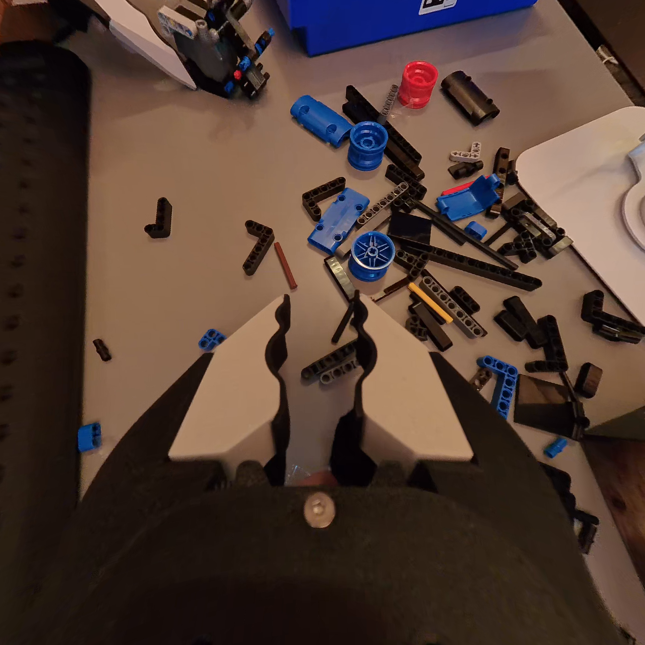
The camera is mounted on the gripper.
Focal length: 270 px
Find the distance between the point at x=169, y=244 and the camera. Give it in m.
~0.209 m
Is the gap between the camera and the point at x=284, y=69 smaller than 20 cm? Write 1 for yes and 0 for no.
0
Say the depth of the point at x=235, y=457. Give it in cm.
~6.3 cm
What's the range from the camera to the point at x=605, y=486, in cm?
~16.1 cm
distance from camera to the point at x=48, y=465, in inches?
~5.9 in
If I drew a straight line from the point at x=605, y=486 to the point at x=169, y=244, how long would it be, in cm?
~33.1 cm
